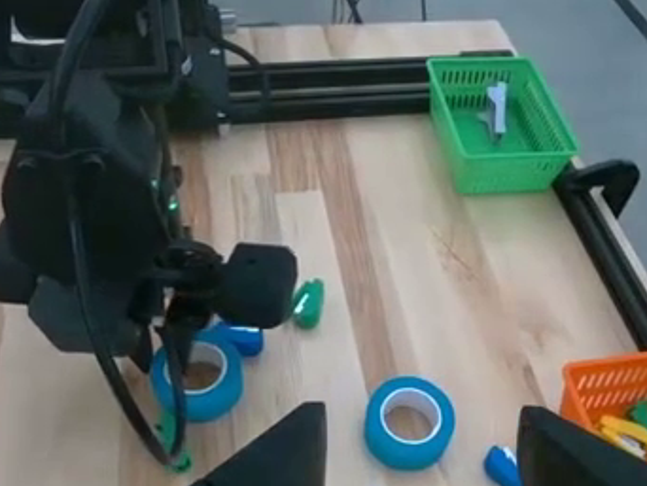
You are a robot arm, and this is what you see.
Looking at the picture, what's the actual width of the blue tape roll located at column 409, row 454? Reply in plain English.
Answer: The blue tape roll located at column 409, row 454 has a width of 6.0cm.
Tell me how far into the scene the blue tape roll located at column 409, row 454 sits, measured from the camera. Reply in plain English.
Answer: The camera sees the blue tape roll located at column 409, row 454 at a depth of 40.8cm.
